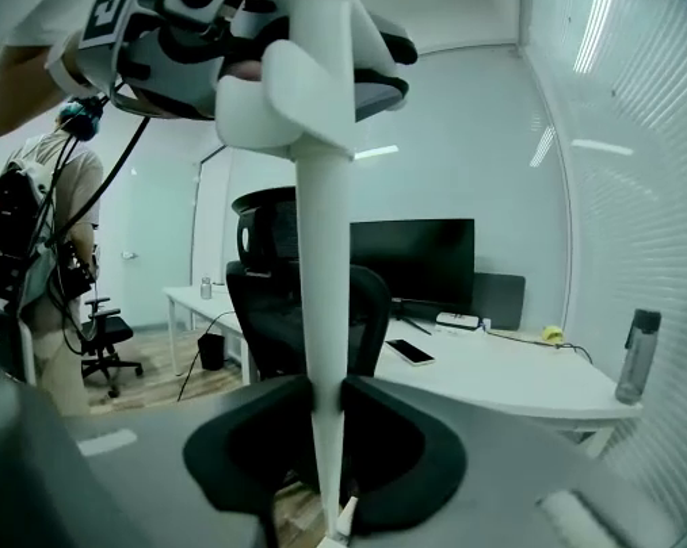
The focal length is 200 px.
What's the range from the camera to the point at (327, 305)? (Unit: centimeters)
8.8 cm

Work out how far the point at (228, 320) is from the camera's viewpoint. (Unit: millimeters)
790 mm

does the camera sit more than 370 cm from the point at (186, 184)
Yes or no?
no

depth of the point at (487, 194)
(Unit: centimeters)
82.3 cm

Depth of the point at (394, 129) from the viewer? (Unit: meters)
1.030 m

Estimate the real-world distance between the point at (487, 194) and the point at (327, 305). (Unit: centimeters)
106.9 cm

